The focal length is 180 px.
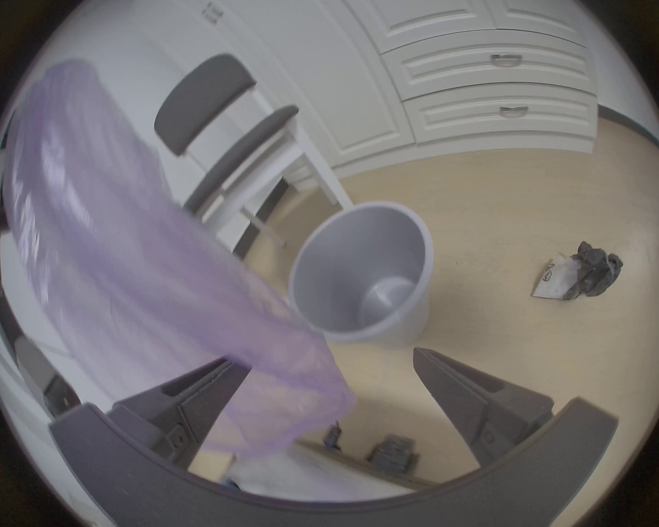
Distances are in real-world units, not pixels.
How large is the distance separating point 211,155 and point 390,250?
118.3cm

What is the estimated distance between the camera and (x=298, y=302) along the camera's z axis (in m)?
0.275

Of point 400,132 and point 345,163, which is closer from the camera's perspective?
point 400,132

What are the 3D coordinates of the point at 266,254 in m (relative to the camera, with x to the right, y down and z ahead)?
(-0.338, -0.050, 0.924)

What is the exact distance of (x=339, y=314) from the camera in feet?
1.249

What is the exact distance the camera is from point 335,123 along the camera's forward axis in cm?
64.6

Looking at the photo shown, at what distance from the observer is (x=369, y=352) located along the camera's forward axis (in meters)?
0.391

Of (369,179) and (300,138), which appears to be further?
(369,179)

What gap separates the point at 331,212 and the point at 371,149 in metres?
0.345

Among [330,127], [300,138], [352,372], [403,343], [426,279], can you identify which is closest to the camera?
[426,279]

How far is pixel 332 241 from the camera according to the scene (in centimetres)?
35.4

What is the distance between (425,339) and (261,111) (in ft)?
3.601

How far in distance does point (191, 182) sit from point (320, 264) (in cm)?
102.4

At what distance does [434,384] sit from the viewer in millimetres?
66

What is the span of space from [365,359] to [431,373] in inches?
14.37

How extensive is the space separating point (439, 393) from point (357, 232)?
311 mm

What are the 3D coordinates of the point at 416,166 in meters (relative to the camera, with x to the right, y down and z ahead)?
(0.366, -0.412, 0.650)

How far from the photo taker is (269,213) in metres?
1.220

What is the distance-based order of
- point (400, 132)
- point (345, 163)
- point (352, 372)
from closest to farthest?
point (352, 372), point (400, 132), point (345, 163)

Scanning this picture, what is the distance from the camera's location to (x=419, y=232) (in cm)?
21.5

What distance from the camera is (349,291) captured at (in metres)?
0.428

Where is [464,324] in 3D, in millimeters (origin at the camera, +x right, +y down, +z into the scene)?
(281, 126, 306)
